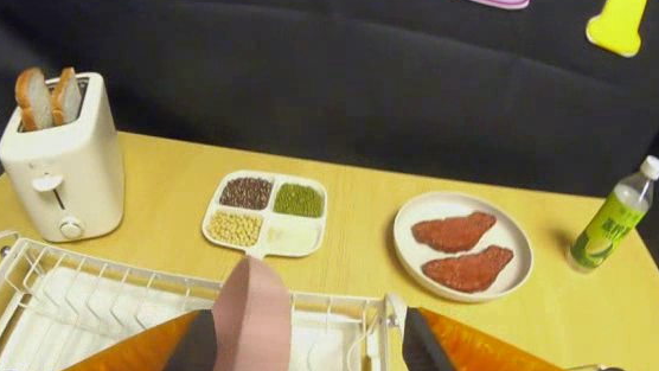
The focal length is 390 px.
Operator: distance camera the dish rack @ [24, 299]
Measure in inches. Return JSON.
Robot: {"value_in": 13.0}
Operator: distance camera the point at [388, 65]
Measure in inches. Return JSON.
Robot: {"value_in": 22.8}
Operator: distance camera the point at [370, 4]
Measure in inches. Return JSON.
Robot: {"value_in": 20.0}
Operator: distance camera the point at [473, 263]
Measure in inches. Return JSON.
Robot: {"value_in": 18.4}
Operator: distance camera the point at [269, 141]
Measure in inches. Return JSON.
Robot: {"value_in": 26.6}
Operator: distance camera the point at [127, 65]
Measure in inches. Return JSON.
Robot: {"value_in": 22.1}
